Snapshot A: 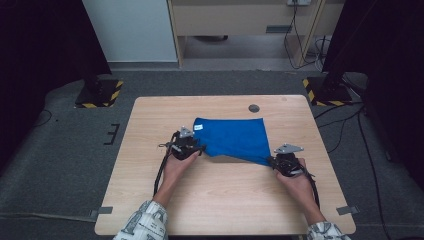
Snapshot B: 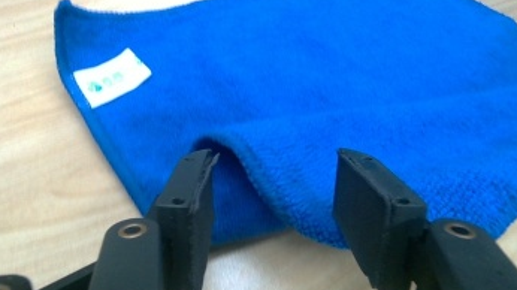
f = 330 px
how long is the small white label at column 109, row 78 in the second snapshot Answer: 35mm
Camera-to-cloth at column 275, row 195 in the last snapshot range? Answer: 107mm
